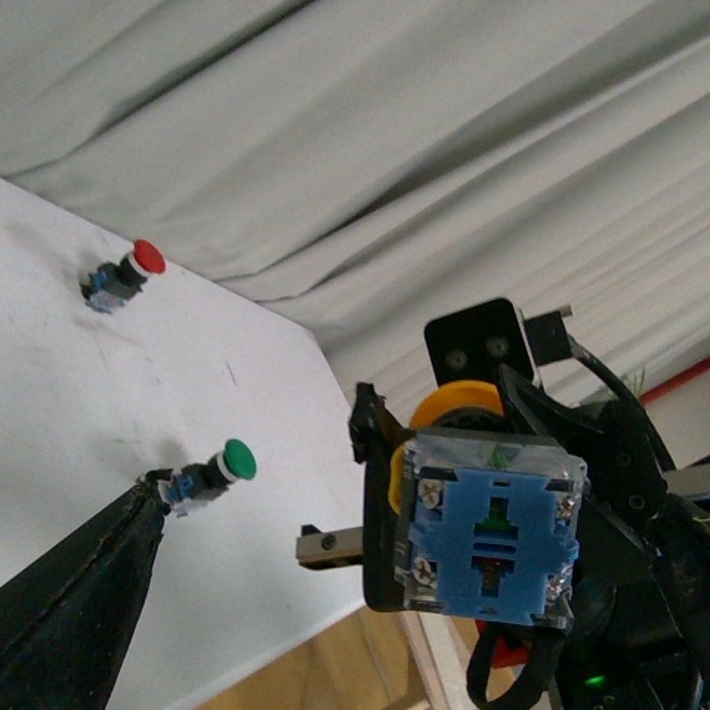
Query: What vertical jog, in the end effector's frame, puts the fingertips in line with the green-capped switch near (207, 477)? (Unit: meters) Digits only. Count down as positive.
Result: 0.260
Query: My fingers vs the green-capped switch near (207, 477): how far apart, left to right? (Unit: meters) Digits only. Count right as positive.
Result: -0.126
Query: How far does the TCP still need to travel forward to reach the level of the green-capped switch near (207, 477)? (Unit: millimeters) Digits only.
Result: 302
